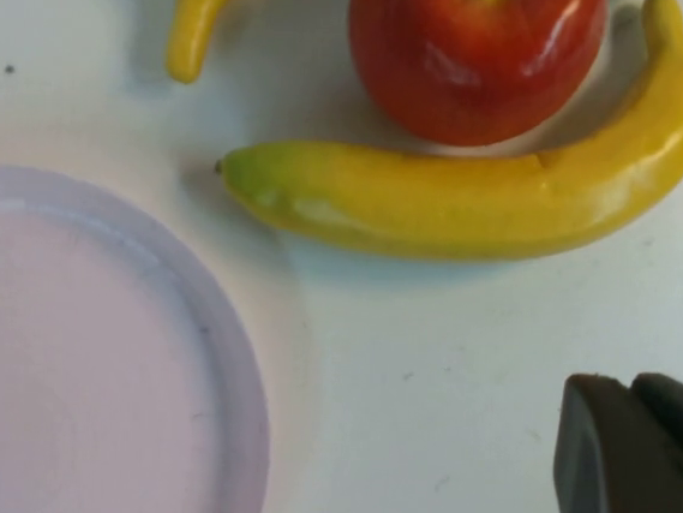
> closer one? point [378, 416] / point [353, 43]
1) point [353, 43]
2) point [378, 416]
1)
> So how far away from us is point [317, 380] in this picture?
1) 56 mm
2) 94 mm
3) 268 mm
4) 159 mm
3)
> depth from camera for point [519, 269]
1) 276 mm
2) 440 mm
1)
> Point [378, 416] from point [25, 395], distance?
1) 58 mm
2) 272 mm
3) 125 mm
3)
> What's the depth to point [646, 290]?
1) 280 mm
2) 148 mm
1)
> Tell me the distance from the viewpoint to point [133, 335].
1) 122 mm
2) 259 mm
2)
